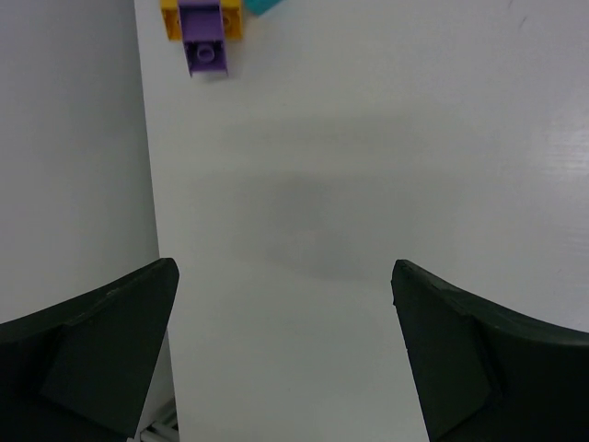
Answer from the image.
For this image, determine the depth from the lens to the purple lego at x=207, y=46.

about 28cm

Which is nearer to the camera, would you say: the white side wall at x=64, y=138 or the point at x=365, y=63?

the point at x=365, y=63

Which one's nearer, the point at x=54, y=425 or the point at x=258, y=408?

the point at x=54, y=425

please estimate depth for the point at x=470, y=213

about 26cm

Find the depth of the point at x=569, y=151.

about 23cm

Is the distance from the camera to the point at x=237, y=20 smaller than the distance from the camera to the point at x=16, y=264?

yes

